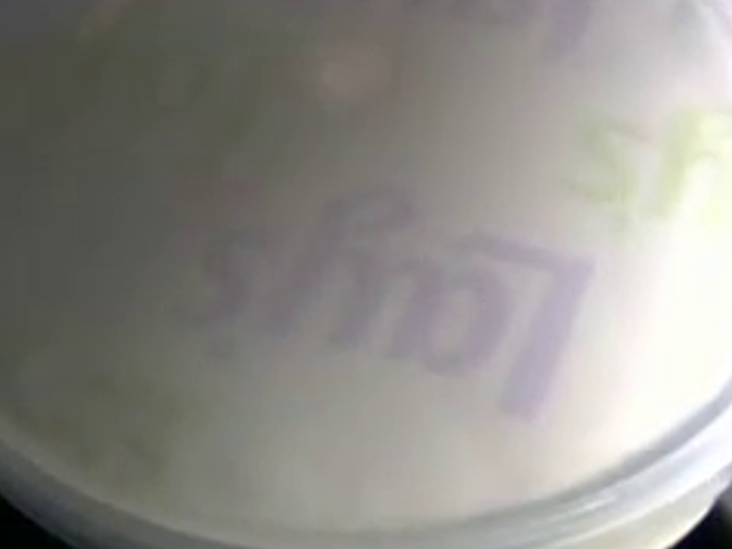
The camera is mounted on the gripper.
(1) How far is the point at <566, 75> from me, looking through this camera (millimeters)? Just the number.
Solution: 74
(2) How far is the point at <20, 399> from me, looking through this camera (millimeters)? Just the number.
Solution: 61
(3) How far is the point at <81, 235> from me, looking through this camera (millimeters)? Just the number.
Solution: 65
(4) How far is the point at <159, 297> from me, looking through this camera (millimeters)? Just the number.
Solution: 64
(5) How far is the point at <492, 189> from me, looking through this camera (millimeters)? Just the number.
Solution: 70
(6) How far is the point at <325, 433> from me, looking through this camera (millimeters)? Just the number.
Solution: 62
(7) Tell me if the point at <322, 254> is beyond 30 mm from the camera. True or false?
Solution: True
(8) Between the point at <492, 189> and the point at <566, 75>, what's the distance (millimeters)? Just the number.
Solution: 11
